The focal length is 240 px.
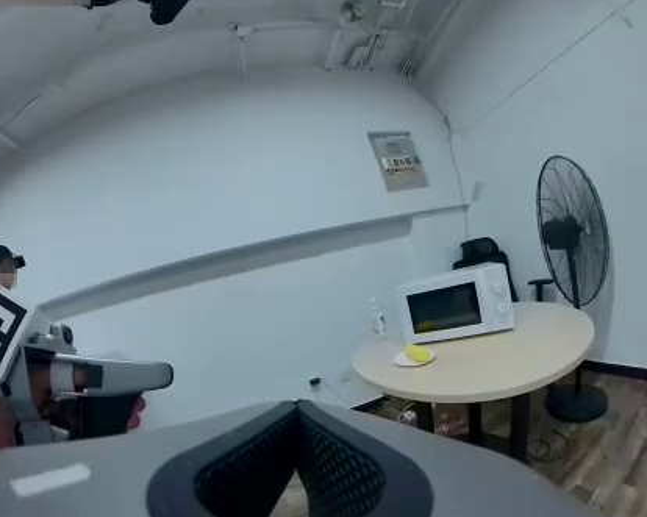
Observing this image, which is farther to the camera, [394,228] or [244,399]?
[394,228]

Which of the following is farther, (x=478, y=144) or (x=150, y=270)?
(x=478, y=144)

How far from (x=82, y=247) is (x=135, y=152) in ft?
2.71

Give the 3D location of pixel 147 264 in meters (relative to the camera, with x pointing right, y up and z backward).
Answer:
(-1.174, -0.015, -1.343)

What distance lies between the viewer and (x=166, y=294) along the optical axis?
1.47 meters

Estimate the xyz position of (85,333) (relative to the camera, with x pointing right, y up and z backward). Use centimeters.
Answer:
(-182.9, -52.8, -123.9)

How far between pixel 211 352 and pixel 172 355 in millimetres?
298

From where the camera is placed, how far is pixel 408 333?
929mm

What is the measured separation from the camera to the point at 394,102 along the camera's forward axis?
2.06 metres

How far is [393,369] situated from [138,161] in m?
2.10

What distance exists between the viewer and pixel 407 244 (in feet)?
6.52

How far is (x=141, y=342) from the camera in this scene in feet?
4.44

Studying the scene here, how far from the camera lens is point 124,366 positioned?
14.6 centimetres

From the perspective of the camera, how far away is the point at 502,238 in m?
1.81

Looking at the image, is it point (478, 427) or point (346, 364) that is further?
point (346, 364)

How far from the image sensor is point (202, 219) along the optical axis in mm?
1484

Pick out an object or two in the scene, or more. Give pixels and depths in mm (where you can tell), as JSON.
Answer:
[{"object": "standing fan", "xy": [569, 239]}, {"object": "cob", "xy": [421, 356], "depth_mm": 739}]

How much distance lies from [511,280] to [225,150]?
2.54m
